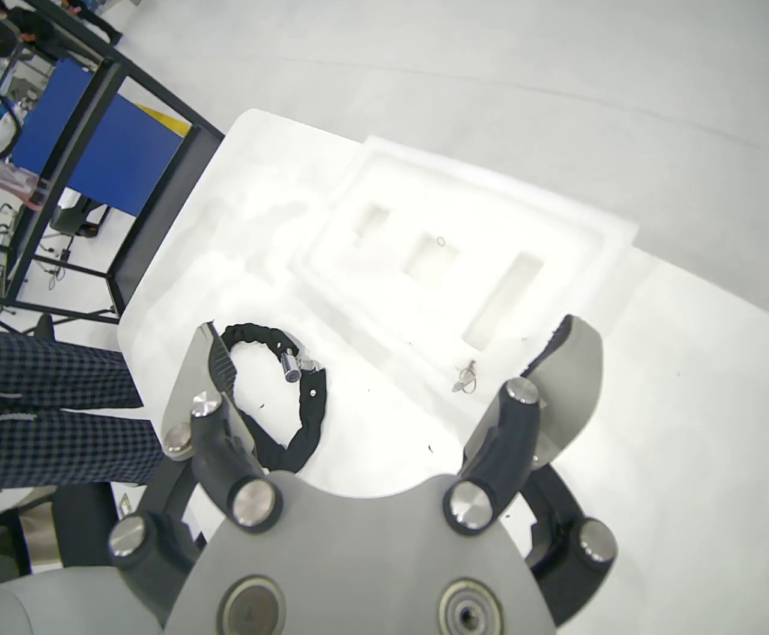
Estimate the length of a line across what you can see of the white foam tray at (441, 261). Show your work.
Actual span ≈ 24.0 cm
Opposite edges: (374, 362), (508, 178)
Span in pixels = √((508 − 374)² + (362 − 178)²) = 228 px
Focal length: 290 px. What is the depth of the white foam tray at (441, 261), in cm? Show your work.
Distance = focal length × actual span ÷ span in pixels = 290 × 24.0 ÷ 228 = 30.5 cm
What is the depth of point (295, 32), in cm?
167.4
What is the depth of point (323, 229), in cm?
36.6
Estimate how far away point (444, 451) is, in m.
0.28
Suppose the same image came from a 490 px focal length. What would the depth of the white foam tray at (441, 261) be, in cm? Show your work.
Distance = focal length × actual span ÷ span in pixels = 490 × 24.0 ÷ 228 = 51.6 cm
